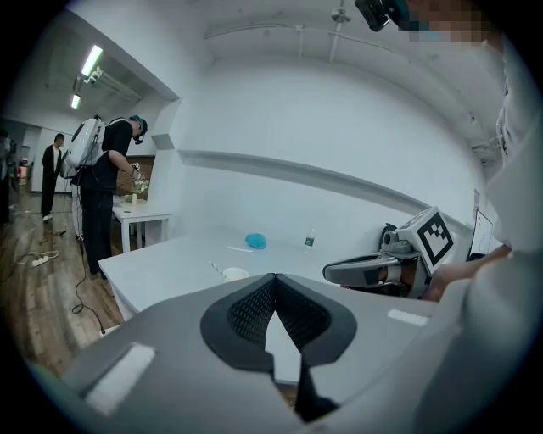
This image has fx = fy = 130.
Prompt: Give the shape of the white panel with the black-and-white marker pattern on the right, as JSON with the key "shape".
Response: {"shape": "square"}

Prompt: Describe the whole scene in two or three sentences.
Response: A wide fisheye view shows a white-walled room with a wooden floor and white tables. A gripper with black, textured jaws fills the foreground, and a second device with a black-and-white marker is on the right. On the left, a person wearing a white backpack and headgear works at another table, with other people further back.

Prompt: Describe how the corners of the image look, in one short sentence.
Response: The corners are black because of the round fisheye view.

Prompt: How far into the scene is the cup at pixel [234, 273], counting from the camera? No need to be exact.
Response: Approximately 398 mm

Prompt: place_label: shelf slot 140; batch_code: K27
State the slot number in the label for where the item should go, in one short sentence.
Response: The item should go in shelf slot 140.

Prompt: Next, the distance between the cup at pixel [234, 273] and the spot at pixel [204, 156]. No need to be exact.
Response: Approximately 1436 mm

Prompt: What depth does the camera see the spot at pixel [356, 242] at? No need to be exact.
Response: Approximately 1188 mm

